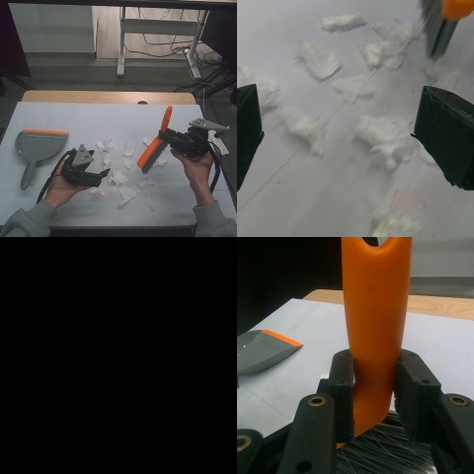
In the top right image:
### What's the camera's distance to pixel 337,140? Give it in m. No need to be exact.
around 0.20 m

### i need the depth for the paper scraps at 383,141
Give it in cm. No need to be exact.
around 18 cm

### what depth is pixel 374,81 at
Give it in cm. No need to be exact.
around 24 cm

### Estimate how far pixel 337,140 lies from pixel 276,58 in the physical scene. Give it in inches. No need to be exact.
around 5 in

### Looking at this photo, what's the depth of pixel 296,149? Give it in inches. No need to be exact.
around 7 in

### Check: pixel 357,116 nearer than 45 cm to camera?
yes

